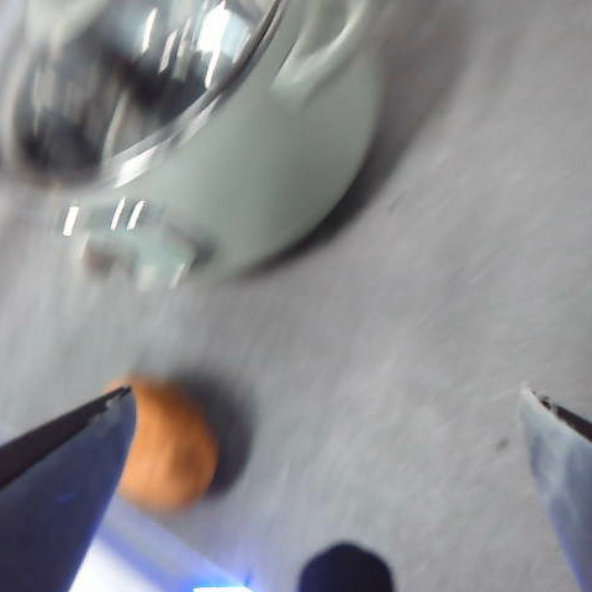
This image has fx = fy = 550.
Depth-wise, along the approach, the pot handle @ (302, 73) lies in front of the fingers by 18cm.
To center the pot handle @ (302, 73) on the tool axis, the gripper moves 2cm left and 7cm up.
